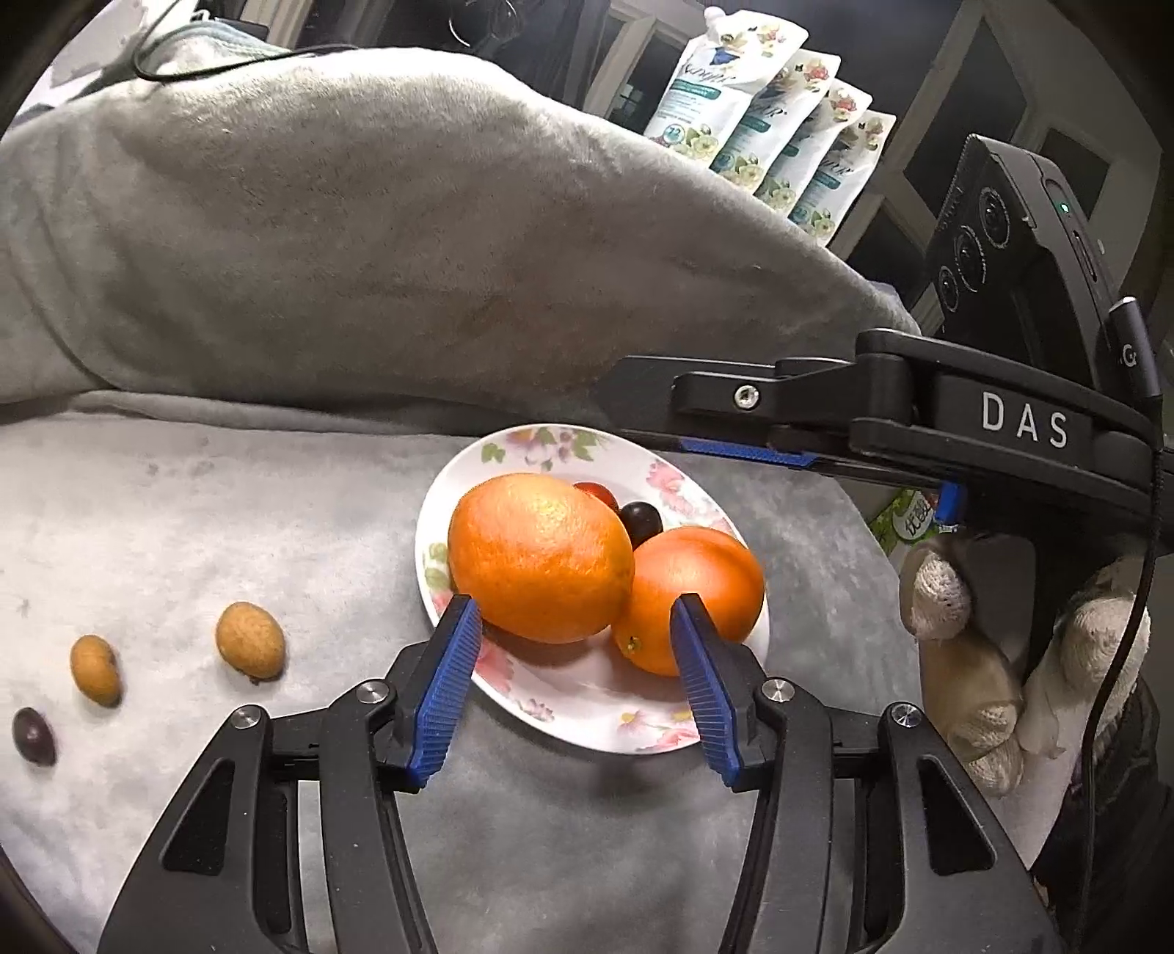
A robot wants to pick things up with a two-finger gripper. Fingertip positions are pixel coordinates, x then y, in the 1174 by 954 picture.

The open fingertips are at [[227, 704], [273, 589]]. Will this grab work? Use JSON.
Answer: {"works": true}

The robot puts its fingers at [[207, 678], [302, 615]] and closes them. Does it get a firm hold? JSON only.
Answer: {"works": true}

